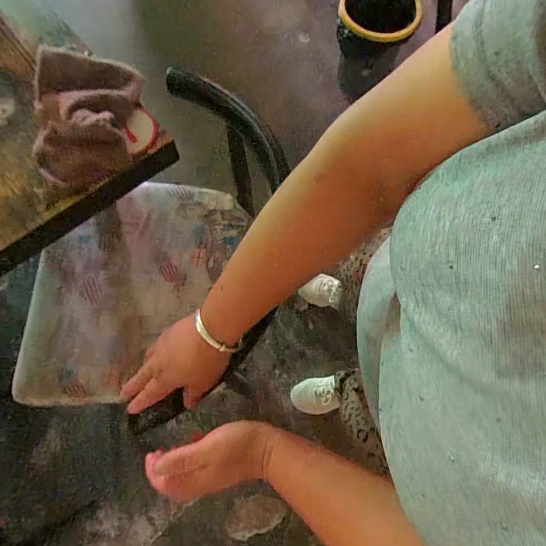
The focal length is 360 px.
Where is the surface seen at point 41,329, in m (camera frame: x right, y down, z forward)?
(-0.445, 0.109, 0.699)

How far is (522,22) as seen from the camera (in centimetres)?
14.6

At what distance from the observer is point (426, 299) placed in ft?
0.62

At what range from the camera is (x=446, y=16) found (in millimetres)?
1559

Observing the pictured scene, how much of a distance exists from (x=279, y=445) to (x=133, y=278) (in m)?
0.53

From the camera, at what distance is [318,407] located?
40.68 inches

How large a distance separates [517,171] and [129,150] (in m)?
0.46

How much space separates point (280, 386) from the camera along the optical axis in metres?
1.09

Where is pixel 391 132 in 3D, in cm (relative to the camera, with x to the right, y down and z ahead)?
(8.5, -10.1, 26.0)

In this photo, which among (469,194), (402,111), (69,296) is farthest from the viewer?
(69,296)

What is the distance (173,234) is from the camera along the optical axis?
0.77 meters

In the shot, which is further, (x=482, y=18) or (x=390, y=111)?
(x=390, y=111)

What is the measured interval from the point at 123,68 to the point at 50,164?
0.19 m

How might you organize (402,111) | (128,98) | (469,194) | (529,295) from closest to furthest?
(529,295) → (469,194) → (402,111) → (128,98)

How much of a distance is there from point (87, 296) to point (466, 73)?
2.408 feet

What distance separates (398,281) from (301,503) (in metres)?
0.20

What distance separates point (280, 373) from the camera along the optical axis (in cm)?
110.0

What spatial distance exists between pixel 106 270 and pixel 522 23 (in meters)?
0.74

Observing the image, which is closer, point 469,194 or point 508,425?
point 508,425

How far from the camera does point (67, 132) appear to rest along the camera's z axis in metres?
0.46

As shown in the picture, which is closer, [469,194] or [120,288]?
[469,194]

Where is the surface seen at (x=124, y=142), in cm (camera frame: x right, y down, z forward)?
(-19.7, -17.3, 48.3)

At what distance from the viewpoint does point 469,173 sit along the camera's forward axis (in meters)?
0.18
